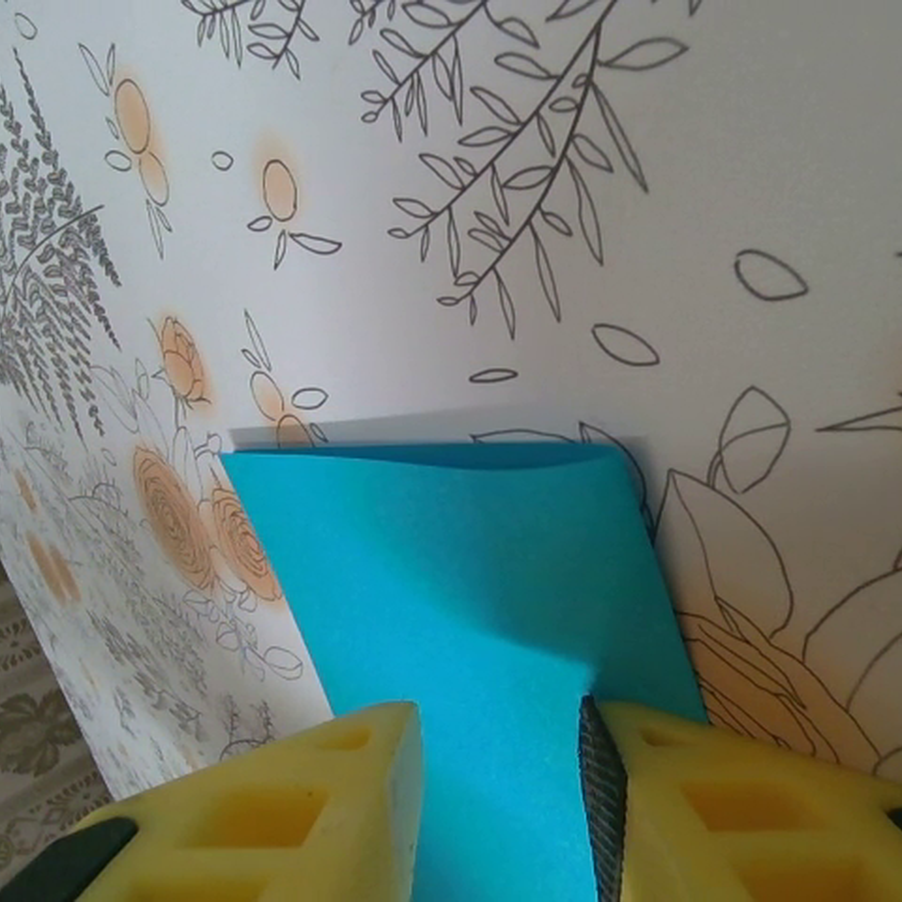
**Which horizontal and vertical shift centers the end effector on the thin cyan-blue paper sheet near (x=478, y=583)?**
Left: 0.4 centimeters / up: 1.4 centimeters

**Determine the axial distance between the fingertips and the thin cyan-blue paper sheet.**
About 1.2 centimeters

